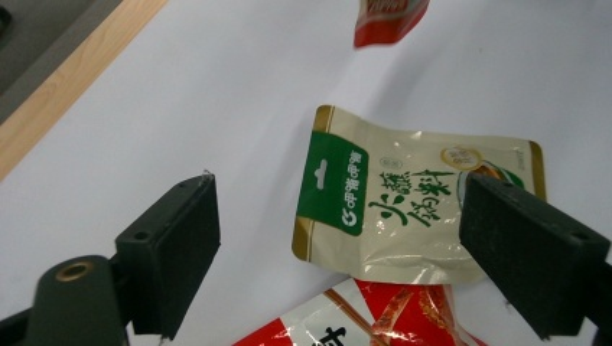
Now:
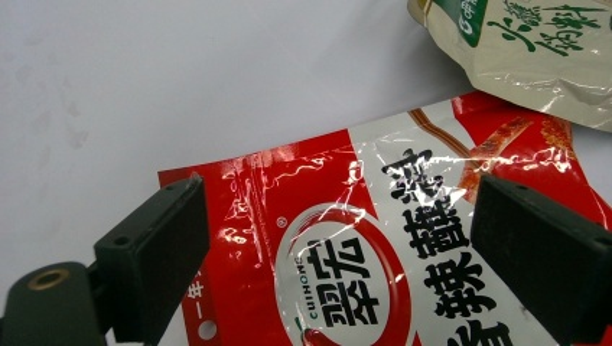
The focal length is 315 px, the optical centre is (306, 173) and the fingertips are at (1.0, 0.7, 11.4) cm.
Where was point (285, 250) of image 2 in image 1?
out of view
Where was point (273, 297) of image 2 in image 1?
out of view
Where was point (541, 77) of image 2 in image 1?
[411, 254]
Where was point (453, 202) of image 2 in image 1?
out of view
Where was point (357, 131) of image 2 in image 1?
[287, 317]
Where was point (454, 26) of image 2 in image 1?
[337, 232]
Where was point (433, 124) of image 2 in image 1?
[344, 299]
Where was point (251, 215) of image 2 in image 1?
out of view
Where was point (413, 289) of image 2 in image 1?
out of view
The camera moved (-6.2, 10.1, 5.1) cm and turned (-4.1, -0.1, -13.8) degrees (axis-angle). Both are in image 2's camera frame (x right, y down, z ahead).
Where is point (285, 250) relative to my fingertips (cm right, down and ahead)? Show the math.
In image 1: out of view, so can't triangulate
Estimated depth ≈ 15.5 cm
Right of the camera = (x − centre x) × depth / focal length = (285 − 306) × 15.5 / 315 = -1.0 cm
Down from the camera = (y − centre y) × depth / focal length = (250 − 173) × 15.5 / 315 = 3.8 cm
From the fingertips = (right, down, depth) − fingertips = (-1.0, 3.8, 15.5) − (1.0, 0.7, 11.4) = (-2.0, 3.1, 4.1) cm
Between the fingers? no
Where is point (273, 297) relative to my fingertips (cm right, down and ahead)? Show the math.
In image 1: out of view, so can't triangulate
Estimated depth ≈ 14.9 cm
Right of the camera = (x − centre x) × depth / focal length = (273 − 306) × 14.9 / 315 = -1.6 cm
Down from the camera = (y − centre y) × depth / focal length = (297 − 173) × 14.9 / 315 = 5.9 cm
From the fingertips = (right, down, depth) − fingertips = (-1.6, 5.9, 14.9) − (1.0, 0.7, 11.4) = (-2.6, 5.2, 3.5) cm
Between the fingers? no
